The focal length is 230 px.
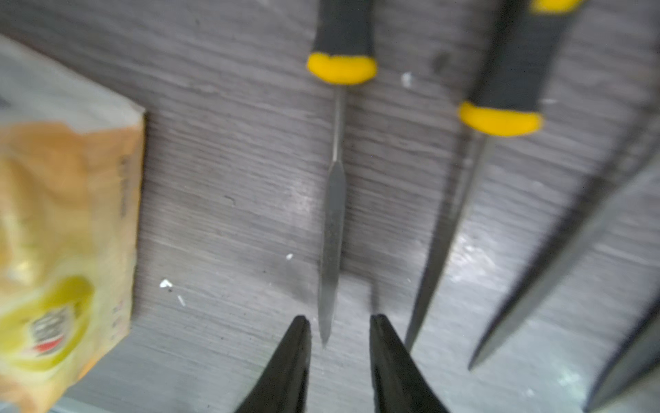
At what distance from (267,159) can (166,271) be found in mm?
78

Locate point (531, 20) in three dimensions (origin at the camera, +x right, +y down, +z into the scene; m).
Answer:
(0.041, -0.035, 0.048)

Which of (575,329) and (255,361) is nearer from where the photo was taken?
(575,329)

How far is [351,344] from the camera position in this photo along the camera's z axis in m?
0.110

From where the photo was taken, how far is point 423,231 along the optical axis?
0.261 feet

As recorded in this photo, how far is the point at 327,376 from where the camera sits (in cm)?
12.3

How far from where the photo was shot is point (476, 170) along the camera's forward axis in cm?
6.8

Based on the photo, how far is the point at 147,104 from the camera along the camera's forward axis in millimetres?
74

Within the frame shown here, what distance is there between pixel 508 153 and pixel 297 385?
96 mm

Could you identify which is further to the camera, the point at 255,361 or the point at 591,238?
the point at 255,361

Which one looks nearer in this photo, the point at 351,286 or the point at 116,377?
the point at 351,286

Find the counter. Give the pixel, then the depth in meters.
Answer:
(221,179), 0.082 meters

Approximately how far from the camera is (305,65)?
0.206ft

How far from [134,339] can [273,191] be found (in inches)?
5.39

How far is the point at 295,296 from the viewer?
10.2 centimetres

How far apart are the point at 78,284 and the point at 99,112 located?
0.053 meters

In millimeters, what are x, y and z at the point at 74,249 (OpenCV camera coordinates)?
(-79, 14, 70)

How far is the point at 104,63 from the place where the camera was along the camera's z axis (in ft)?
0.231

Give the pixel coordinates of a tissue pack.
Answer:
(61, 214)
